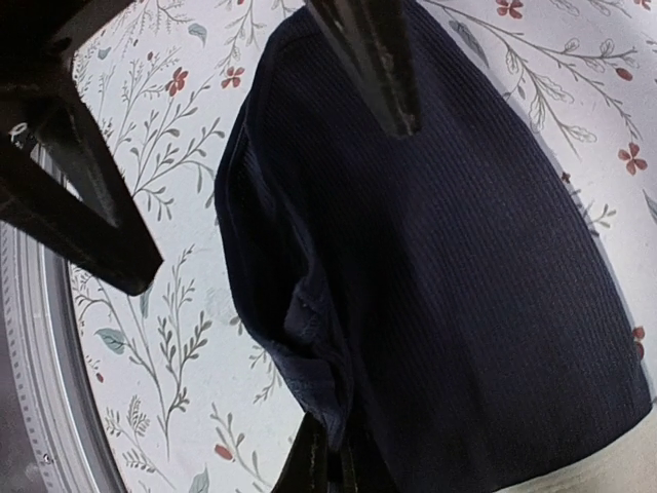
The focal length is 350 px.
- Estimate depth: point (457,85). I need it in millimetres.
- 116 mm
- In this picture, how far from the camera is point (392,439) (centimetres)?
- 11.0 cm
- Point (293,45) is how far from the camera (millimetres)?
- 140 mm
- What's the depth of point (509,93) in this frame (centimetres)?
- 11.4 cm
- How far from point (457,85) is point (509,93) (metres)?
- 0.022 m
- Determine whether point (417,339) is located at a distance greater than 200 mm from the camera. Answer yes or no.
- No
